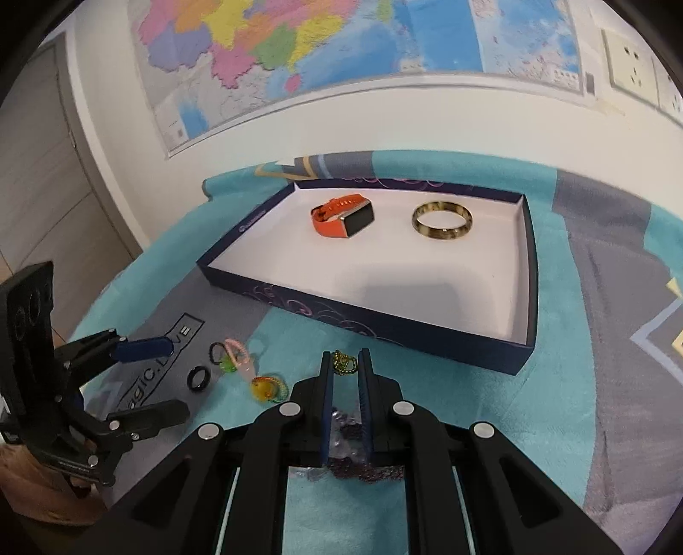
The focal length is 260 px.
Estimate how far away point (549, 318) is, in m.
0.14
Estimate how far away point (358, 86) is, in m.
0.28
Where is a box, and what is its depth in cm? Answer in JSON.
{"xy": [461, 299], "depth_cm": 17.6}
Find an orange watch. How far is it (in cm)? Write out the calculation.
Position in the image: (354, 212)
Opposite edges: (313, 224), (372, 210)
Size in the image = √((372 − 313)² + (224 − 210)²) = 61 px
Physical size ≈ 6.3 cm
Distance = focal length × physical size / size in the image = 260 × 6.3 / 61 = 26.9 cm
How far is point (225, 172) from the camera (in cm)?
50.7
